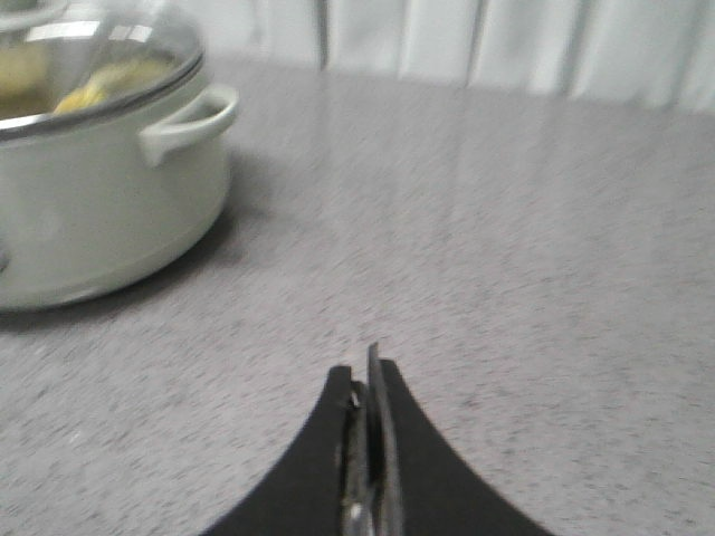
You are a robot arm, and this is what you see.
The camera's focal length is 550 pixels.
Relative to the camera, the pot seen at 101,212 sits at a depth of 13.7 in.
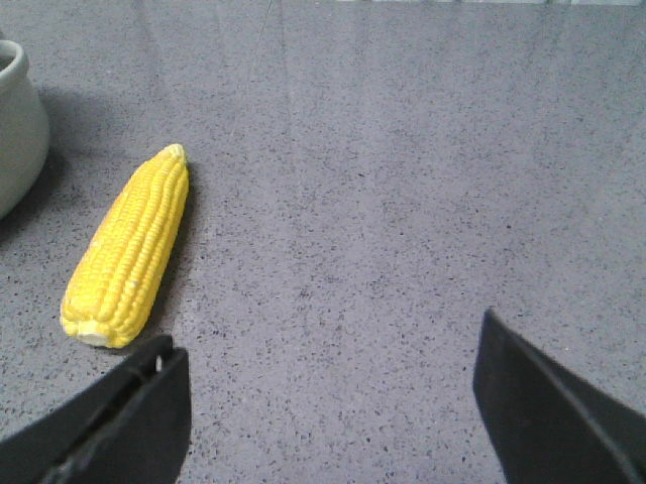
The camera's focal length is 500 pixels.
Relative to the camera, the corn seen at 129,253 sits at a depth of 12.3 in.
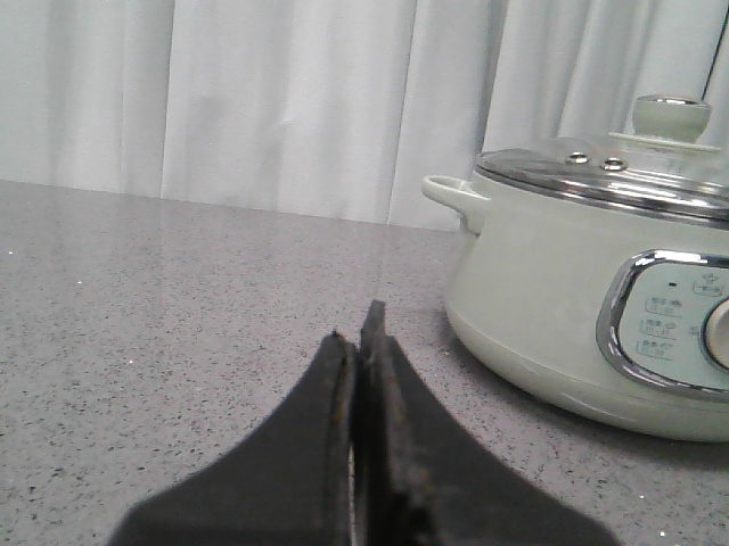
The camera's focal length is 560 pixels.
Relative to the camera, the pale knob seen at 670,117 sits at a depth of 14.1 in.
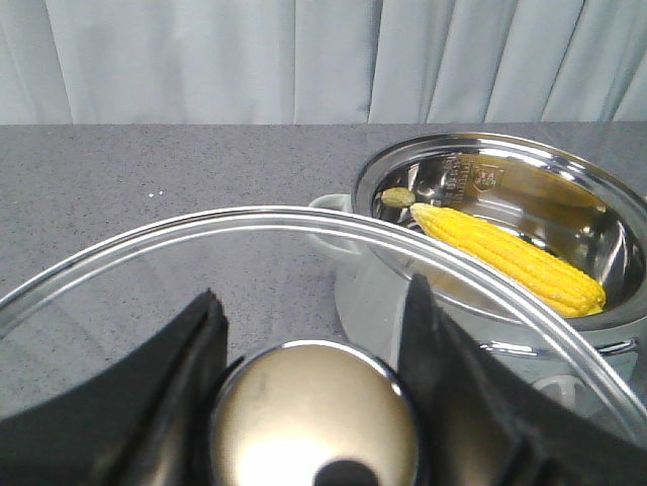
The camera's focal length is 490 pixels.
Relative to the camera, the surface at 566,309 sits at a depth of 14.5 in.
